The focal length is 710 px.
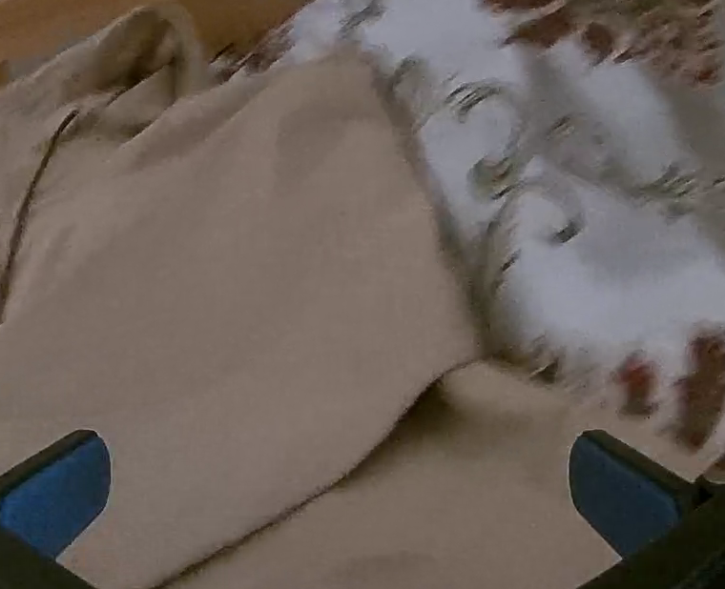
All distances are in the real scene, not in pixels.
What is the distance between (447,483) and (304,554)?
0.171ft

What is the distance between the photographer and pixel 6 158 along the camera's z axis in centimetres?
42.2

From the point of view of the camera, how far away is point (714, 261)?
0.23m

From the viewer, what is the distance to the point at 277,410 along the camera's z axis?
276mm

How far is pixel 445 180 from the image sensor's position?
1.078 feet

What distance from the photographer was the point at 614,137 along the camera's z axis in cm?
29.4

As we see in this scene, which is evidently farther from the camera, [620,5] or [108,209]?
[108,209]

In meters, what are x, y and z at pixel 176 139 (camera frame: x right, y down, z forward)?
(-0.107, -0.090, 0.398)

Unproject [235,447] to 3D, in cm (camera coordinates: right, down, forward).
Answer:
(-4.9, 5.9, 27.0)

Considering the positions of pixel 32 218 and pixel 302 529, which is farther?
pixel 32 218

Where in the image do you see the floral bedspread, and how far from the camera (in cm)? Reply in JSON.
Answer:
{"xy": [666, 180], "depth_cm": 27.8}

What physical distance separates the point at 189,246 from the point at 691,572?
0.32 metres

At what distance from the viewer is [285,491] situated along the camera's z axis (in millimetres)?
246

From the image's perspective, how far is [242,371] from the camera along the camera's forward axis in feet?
0.98

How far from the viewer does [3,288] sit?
381mm

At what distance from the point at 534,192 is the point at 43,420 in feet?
0.81
